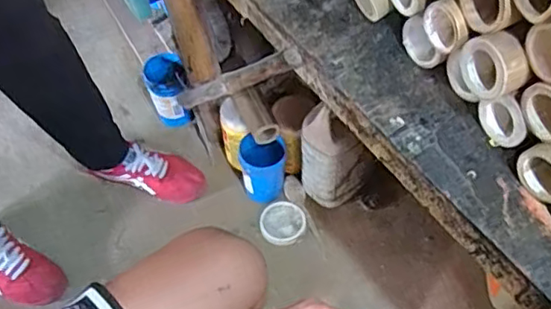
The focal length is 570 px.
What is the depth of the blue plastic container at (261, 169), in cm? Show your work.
Endpoints: (255, 137), (255, 202)
True size ≈ 12.8 cm
Size in pixels = 202 − 137 = 65 px
Depth = focal length × true size ÷ size in pixels = 570 × 12.8 ÷ 65 = 112.2 cm
